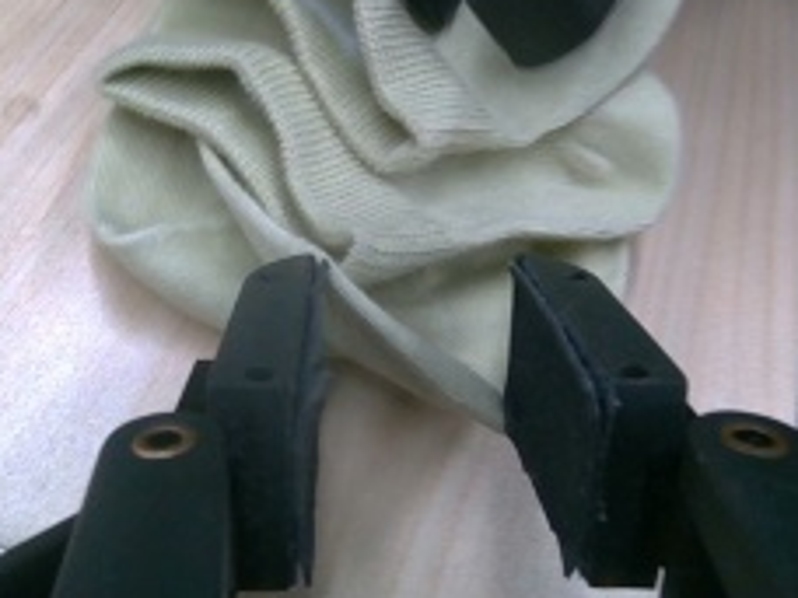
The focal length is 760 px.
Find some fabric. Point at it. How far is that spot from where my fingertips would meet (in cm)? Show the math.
Where the fingertips would meet: pixel (409, 319), depth ≈ 11.4 cm
Fabric: pixel (323, 134), depth ≈ 10.8 cm
Forward = object depth - fingertip depth = 10.8 - 11.4 = -0.6 cm
Right of the fingertips ≈ -1.3 cm
Down from the fingertips ≈ -2.7 cm
Straight-line distance = √(forward² + right² + down²) = √((-0.6)² + (-1.3)² + (-2.7)²) = 3.1 cm
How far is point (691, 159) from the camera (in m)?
0.164
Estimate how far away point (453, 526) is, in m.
0.115
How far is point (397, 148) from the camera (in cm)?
10.7
